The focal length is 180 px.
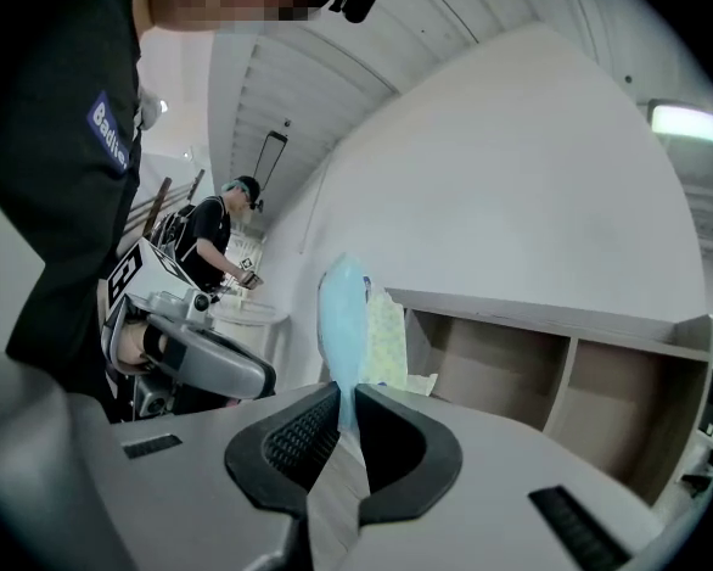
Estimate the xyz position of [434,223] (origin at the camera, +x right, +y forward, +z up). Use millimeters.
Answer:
(258, 565, 204)

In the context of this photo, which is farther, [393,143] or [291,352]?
[291,352]

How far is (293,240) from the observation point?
6.115ft

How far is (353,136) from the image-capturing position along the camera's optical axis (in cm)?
140.5

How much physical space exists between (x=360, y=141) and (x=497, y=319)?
1543 mm

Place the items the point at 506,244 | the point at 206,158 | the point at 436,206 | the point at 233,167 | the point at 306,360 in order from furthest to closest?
the point at 206,158 → the point at 233,167 → the point at 306,360 → the point at 436,206 → the point at 506,244

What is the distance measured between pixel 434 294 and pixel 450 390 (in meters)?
0.260

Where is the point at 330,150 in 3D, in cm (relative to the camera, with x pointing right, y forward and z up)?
(-28.8, 183.6, 155.9)

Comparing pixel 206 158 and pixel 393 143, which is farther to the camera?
pixel 206 158

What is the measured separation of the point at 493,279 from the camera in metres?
0.390

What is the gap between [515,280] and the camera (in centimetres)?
34.8

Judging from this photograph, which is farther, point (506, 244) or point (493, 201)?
point (493, 201)

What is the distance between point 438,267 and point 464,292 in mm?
114

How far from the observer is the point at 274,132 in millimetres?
1307

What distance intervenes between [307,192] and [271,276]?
113.8cm

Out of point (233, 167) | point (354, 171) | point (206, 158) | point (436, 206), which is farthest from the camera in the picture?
point (206, 158)

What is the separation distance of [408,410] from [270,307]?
129.3 centimetres

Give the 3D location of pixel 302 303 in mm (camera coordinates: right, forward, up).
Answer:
(-376, 1238, -127)

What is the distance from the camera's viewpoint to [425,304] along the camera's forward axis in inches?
20.22

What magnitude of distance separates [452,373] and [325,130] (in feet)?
7.342

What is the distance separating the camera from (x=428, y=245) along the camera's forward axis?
22.25 inches

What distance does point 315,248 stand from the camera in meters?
1.304

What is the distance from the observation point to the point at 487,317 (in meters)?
0.276
